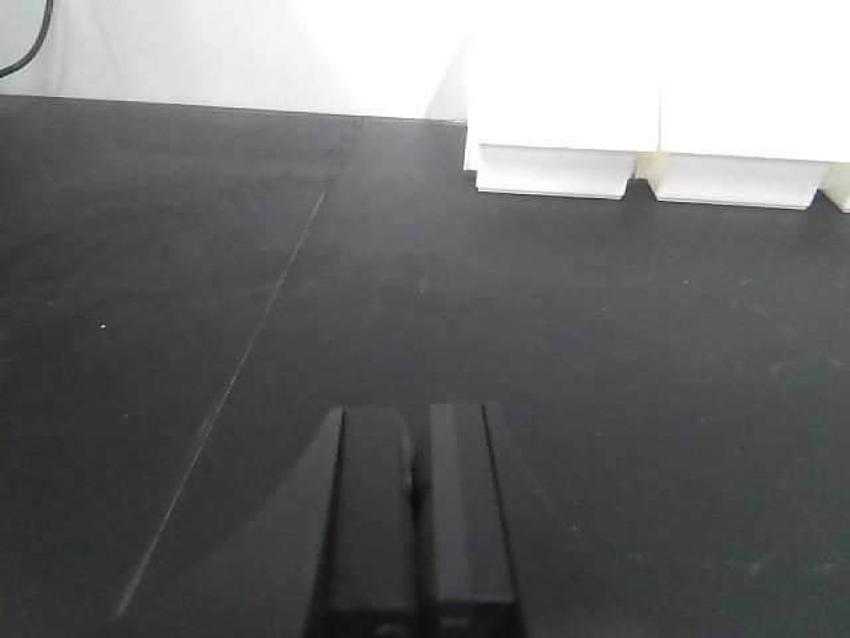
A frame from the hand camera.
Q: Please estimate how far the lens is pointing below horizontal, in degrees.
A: 35
